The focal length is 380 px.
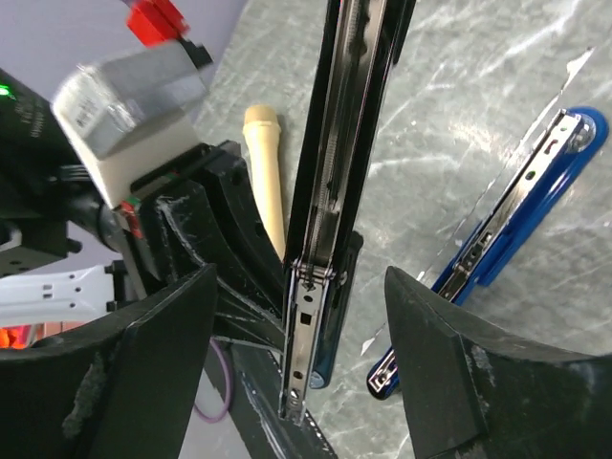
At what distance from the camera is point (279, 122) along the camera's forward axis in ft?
1.686

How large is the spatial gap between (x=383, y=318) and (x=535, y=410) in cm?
33.2

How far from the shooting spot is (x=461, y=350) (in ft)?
0.228

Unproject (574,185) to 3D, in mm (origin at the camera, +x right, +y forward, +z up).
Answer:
(194, 276, 31)

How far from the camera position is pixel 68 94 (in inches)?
5.38

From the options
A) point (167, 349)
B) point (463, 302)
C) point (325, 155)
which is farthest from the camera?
point (463, 302)

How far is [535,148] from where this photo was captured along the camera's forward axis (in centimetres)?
27.1

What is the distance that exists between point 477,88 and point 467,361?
12.94 inches

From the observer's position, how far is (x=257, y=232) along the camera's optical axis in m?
0.208

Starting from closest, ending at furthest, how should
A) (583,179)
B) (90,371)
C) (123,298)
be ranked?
(90,371) < (583,179) < (123,298)

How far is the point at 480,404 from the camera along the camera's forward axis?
0.060 meters

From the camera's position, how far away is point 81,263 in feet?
2.517

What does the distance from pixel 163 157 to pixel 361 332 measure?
281mm

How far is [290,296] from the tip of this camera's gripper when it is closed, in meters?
0.017

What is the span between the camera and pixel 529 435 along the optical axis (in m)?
0.052

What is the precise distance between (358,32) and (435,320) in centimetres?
8.3

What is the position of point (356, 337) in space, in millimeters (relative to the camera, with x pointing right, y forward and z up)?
(45, 393, -115)

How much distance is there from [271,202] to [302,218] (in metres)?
0.330

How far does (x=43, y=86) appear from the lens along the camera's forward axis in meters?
0.559

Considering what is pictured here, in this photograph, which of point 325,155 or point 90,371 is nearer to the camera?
point 90,371

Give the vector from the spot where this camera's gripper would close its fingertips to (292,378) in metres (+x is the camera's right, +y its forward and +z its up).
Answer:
(-0.005, 0.038, -0.057)

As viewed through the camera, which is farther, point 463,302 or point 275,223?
point 275,223

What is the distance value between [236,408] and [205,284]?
44.4cm

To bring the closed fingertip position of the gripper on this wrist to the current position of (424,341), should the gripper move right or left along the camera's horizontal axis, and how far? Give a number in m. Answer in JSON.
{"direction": "right", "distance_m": 0.032}

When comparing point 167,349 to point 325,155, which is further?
point 325,155

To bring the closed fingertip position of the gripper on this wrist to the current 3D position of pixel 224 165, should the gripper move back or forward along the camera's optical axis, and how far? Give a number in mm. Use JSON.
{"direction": "forward", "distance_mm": 41}

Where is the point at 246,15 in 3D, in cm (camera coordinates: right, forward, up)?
(-10.7, 60.0, 34.0)
